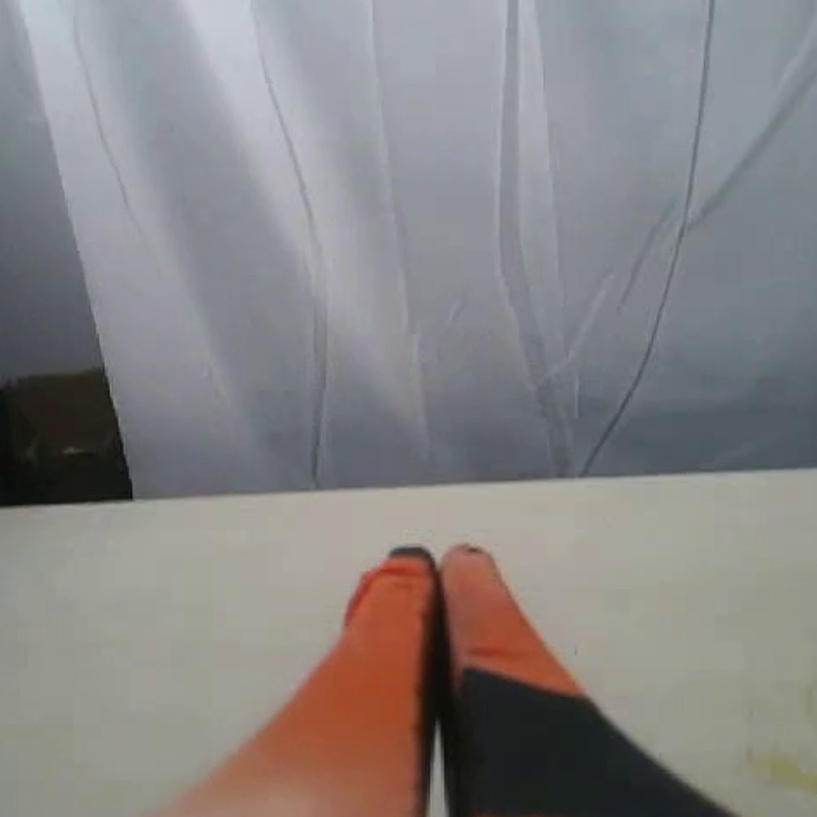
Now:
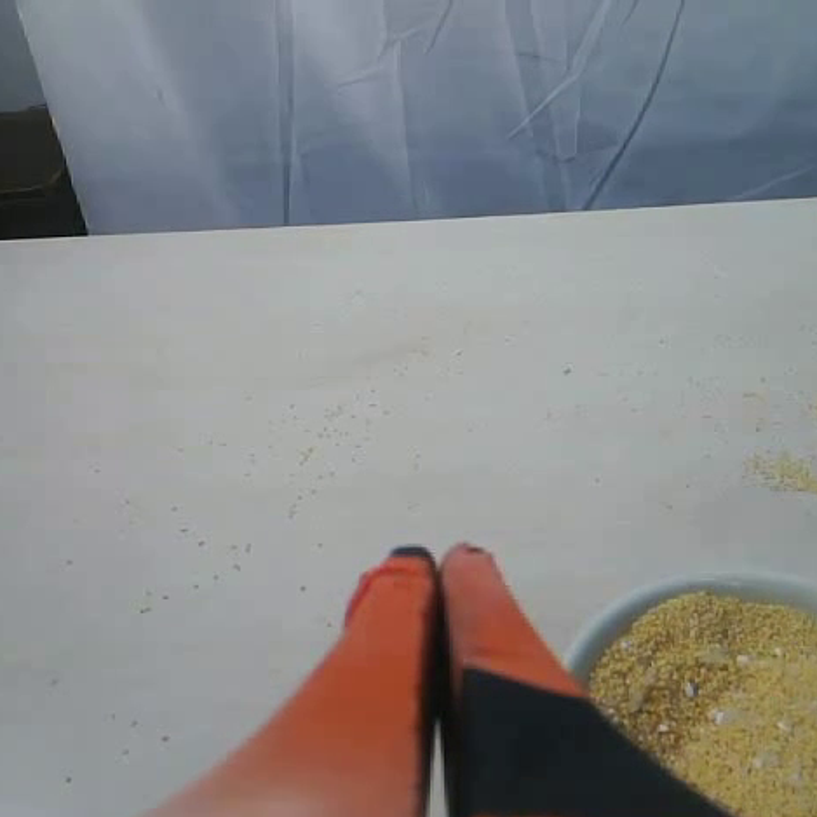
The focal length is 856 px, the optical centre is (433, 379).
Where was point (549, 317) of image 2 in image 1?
[556, 592]
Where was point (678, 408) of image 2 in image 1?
[677, 694]
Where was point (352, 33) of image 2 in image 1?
[378, 322]
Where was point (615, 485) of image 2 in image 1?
hidden
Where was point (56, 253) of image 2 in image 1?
[106, 519]
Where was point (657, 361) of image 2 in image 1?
[656, 641]
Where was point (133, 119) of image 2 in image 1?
[182, 392]
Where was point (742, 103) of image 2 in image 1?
[725, 378]
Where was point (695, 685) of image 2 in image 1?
out of view
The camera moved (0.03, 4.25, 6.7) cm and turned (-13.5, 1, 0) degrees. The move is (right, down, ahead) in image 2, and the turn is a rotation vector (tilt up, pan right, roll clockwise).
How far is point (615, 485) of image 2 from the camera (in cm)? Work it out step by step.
In image 1: hidden, so can't triangulate
Estimated depth ≈ 39.7 cm
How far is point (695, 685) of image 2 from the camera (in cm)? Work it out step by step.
In image 1: out of view, so can't triangulate
Estimated depth ≈ 25.5 cm
